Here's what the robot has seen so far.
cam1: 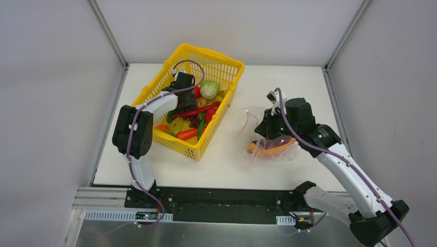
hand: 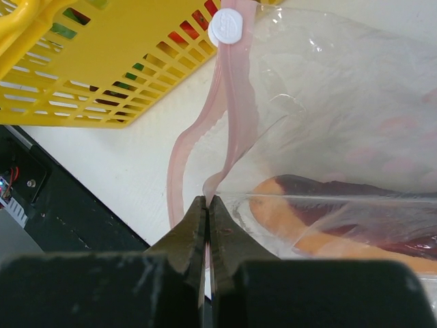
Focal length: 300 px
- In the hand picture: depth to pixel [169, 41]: 11 inches
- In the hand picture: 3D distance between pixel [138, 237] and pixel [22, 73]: 10 inches
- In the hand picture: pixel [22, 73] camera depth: 8 inches
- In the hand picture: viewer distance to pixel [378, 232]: 12 inches
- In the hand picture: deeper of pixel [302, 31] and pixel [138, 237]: pixel [138, 237]
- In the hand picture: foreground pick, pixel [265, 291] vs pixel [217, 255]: pixel [265, 291]
